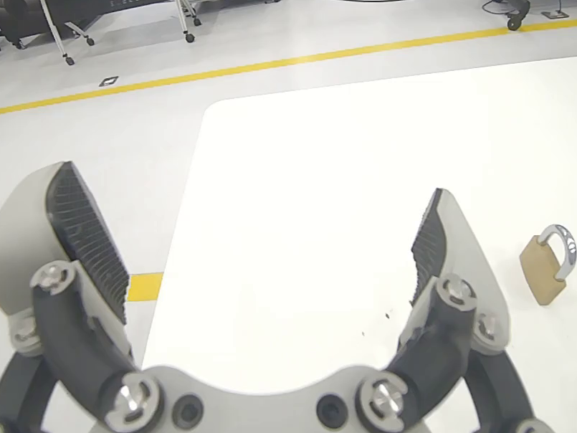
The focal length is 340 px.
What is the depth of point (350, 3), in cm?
258.9
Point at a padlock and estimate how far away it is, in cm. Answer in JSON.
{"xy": [547, 265], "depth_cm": 25.2}
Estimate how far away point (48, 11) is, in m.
2.62
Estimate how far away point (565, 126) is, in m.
0.39
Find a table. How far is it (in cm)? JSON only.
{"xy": [325, 154], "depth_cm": 41.9}
